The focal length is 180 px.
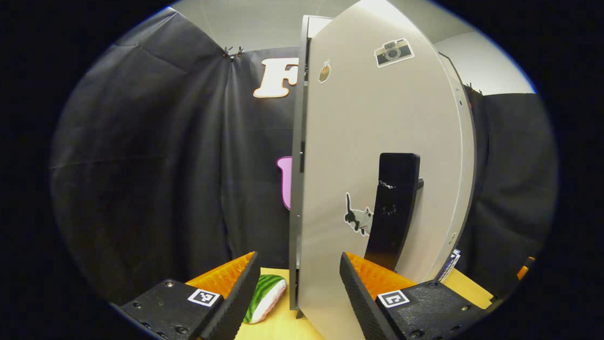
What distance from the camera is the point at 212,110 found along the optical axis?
708mm

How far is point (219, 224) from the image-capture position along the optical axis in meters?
0.769

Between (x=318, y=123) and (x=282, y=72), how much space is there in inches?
29.29

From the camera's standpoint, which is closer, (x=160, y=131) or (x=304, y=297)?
(x=304, y=297)

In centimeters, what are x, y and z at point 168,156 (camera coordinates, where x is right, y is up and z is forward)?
(-46.8, 6.3, 47.0)

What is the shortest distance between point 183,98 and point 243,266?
70.0 centimetres

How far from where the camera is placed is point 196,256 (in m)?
0.564

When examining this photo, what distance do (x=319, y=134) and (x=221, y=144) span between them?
2.296 feet

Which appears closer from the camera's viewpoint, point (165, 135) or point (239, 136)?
point (165, 135)

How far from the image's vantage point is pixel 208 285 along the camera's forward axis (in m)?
0.063

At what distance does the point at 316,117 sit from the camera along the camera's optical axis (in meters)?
0.272

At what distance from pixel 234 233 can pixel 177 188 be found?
1.503ft

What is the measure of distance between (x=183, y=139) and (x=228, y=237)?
2.108ft

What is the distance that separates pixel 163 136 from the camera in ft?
1.412

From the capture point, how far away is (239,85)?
792mm

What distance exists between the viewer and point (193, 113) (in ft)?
1.898

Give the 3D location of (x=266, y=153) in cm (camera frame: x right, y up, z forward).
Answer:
(-17.5, 9.6, 83.2)

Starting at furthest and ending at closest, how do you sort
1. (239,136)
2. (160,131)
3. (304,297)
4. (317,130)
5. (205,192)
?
(239,136), (205,192), (160,131), (304,297), (317,130)

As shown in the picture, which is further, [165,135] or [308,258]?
[165,135]

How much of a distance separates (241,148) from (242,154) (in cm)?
3.5

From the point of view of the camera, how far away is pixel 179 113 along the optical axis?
1.613 ft

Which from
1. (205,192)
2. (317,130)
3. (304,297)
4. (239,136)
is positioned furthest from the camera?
(239,136)

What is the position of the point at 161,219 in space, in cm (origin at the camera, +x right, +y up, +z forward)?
(-48.3, -17.9, 41.8)
